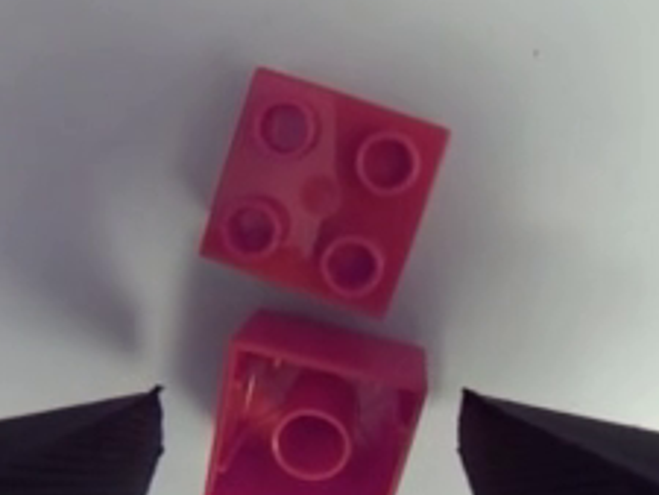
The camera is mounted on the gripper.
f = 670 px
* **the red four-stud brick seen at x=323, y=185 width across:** 1.2 inches.
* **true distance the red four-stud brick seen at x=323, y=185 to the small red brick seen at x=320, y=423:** 1.6 inches.
